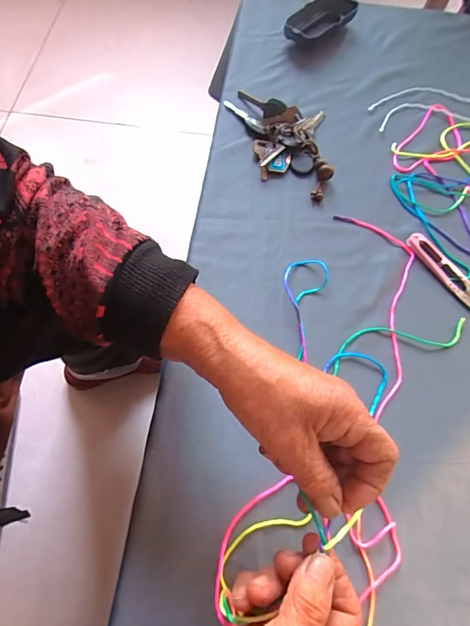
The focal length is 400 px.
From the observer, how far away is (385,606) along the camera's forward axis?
302mm

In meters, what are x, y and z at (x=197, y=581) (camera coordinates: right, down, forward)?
(-0.028, 0.197, 0.300)

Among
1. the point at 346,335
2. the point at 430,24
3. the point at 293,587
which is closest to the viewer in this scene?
the point at 293,587

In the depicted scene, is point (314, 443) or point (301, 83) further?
point (301, 83)

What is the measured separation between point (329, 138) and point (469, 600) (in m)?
0.458

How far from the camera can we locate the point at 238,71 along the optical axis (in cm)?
53.0

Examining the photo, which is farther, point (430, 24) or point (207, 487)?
point (430, 24)

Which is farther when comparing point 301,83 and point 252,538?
point 301,83

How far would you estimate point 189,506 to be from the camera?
1.042 feet

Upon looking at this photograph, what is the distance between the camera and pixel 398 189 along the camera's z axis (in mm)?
456

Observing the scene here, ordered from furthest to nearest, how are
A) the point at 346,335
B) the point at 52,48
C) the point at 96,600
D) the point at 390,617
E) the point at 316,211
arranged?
1. the point at 52,48
2. the point at 96,600
3. the point at 316,211
4. the point at 346,335
5. the point at 390,617

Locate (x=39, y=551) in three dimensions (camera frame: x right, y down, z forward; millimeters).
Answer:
(-333, 405, 681)

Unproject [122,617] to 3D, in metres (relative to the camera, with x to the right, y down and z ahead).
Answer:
(-0.081, 0.217, 0.291)

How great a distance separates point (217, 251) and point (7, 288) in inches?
7.80

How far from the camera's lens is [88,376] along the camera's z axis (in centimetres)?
68.3

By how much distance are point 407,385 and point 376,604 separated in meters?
0.168

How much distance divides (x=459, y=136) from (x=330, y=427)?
17.73 inches

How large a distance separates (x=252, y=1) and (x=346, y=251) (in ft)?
1.495

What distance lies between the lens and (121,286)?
251 mm

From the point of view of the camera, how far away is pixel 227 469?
12.99 inches

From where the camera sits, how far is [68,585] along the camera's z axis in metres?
0.674

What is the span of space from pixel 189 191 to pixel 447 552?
1094 mm

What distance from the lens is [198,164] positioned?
113.8 centimetres
